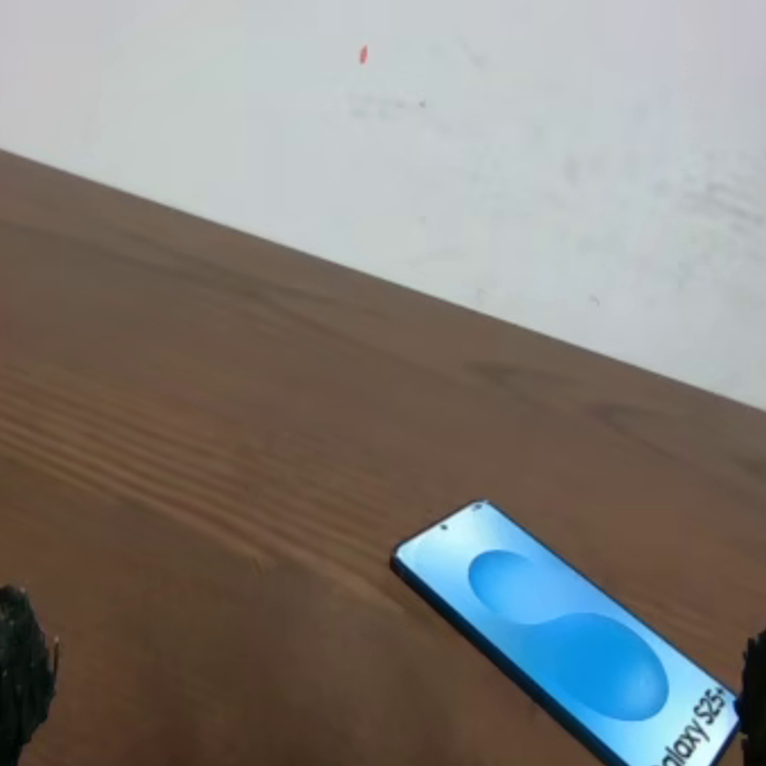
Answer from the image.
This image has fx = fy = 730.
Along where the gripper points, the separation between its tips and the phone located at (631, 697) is 15 cm.
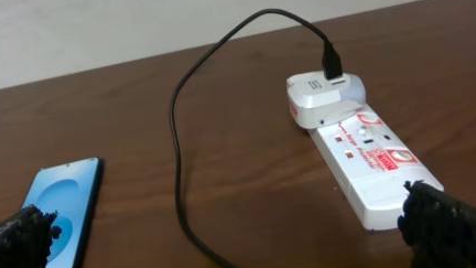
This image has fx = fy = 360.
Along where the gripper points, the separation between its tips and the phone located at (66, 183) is 22 cm.
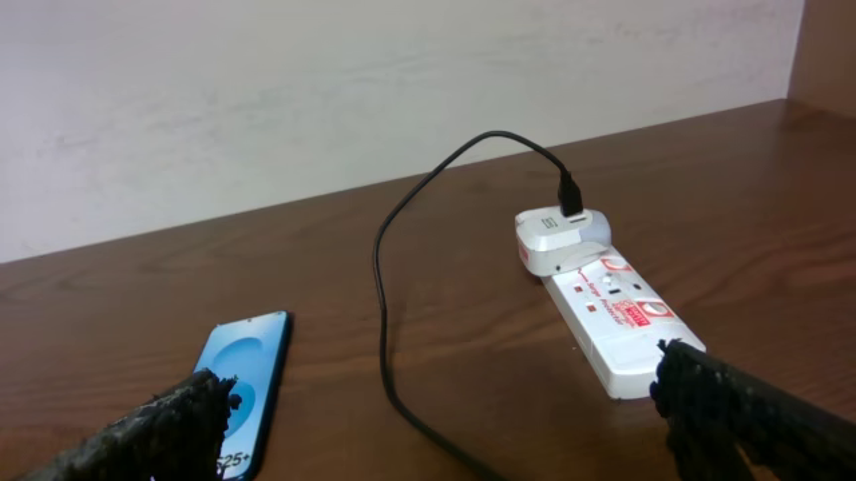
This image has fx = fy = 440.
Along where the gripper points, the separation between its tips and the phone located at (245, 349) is 21 cm.
